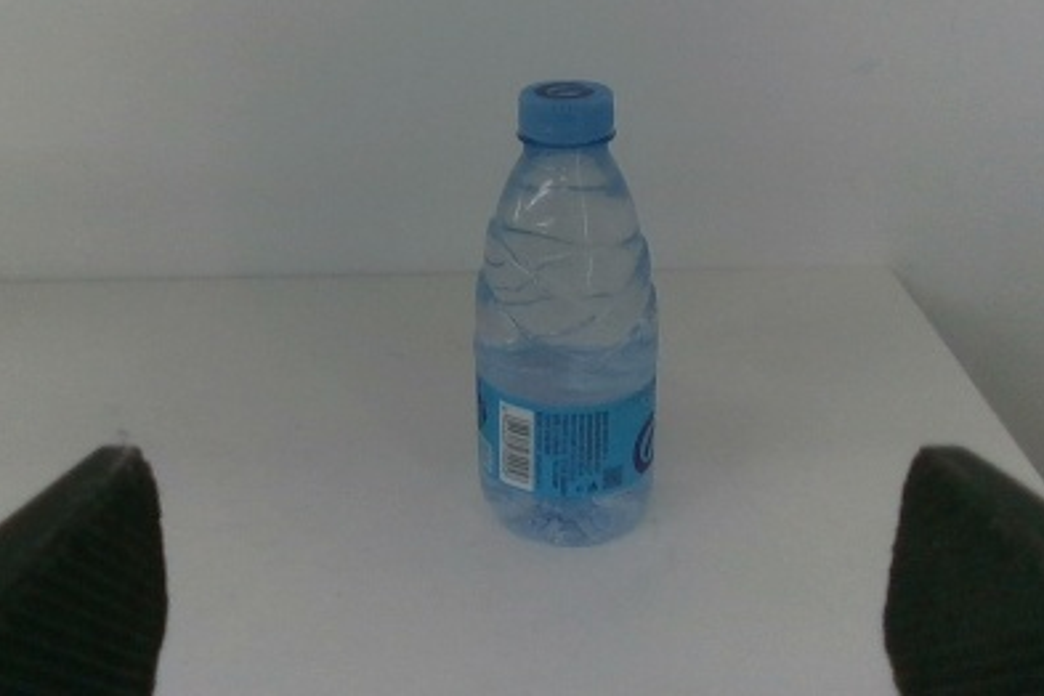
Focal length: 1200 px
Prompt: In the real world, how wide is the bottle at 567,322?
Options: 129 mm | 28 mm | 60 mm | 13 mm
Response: 60 mm

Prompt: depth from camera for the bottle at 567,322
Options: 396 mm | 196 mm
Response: 396 mm

